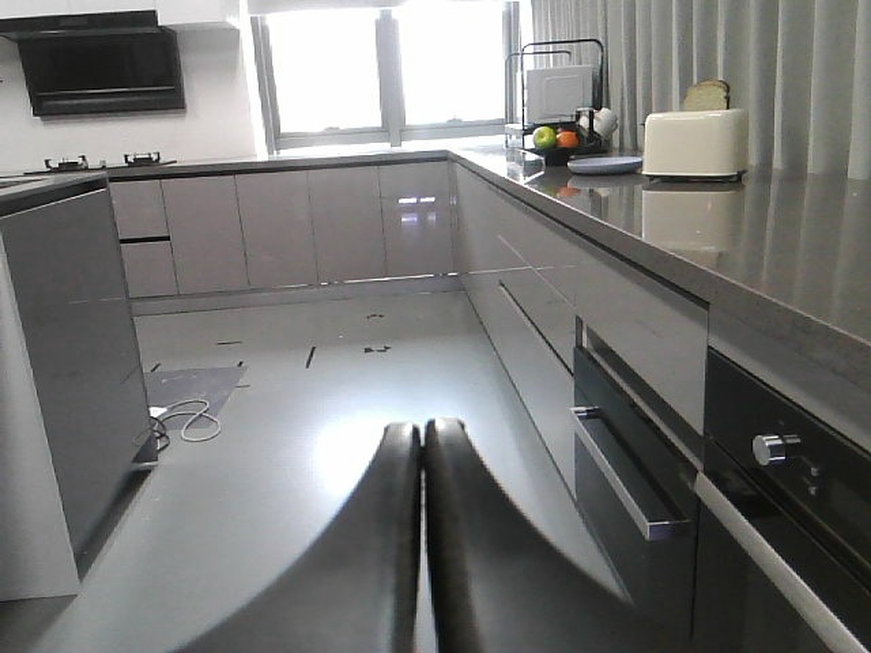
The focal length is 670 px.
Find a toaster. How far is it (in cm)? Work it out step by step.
Location: (696, 142)
Endpoints: (694, 112), (694, 177)
Size in the image = 177 - 112 = 65 px
Real size: about 14.6 cm
Depth = focal length * real size / size in the image = 670 * 14.6 / 65 = 150.5 cm
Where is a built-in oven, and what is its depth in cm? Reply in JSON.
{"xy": [776, 544], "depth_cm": 70.5}
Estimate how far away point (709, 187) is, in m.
1.476
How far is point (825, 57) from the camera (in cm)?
140.6
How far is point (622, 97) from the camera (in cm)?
276.1
